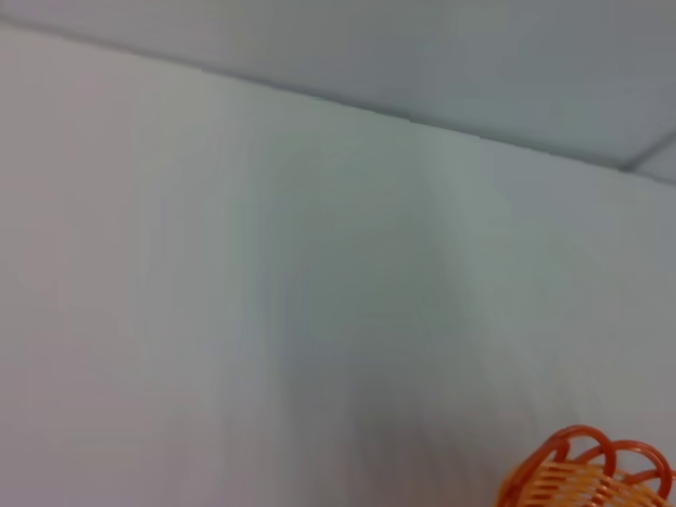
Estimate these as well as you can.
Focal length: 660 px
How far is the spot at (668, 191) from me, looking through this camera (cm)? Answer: 46.5
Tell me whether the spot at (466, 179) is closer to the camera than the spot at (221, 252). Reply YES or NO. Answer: NO
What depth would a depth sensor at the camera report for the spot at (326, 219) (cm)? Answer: 29.7
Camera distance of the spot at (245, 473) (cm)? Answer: 22.7
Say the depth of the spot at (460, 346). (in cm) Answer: 30.2
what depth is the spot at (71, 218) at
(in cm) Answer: 23.8
